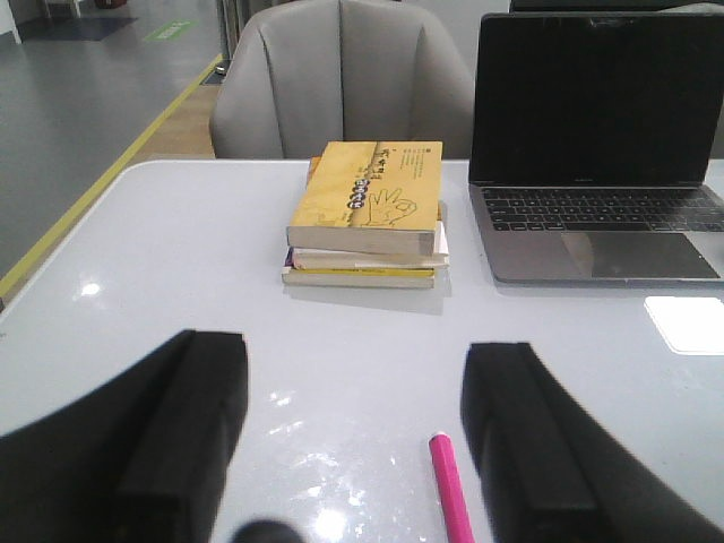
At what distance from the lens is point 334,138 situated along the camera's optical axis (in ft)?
3.524

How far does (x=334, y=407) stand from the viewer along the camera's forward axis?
0.434 meters

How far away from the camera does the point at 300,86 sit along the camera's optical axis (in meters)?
1.023

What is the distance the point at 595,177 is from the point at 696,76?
15.8 cm

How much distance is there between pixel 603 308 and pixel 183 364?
0.505m

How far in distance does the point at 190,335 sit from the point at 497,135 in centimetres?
64.8

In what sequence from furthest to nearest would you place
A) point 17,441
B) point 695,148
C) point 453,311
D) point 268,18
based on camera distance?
point 268,18, point 695,148, point 453,311, point 17,441

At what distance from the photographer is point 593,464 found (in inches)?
2.97

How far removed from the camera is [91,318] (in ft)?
1.726

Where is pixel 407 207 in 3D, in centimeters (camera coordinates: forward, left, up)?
(55.8, -4.5, 3.9)

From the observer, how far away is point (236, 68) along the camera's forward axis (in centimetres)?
97.7

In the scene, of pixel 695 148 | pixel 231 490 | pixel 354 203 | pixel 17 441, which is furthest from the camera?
pixel 695 148

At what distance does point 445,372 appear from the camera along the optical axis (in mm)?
463

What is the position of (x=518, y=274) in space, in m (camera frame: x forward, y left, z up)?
(0.562, -0.157, -0.028)

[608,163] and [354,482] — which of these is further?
[608,163]

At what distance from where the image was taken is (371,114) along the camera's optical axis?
1.063 metres

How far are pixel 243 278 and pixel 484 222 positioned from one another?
0.923ft

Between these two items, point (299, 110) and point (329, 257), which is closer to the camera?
point (329, 257)

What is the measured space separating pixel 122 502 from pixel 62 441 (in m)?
0.011

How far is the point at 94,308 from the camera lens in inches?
21.21

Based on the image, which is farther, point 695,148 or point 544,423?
point 695,148

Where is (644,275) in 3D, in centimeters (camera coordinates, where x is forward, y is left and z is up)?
(55.7, -28.0, -2.9)

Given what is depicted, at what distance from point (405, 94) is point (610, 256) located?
0.569m
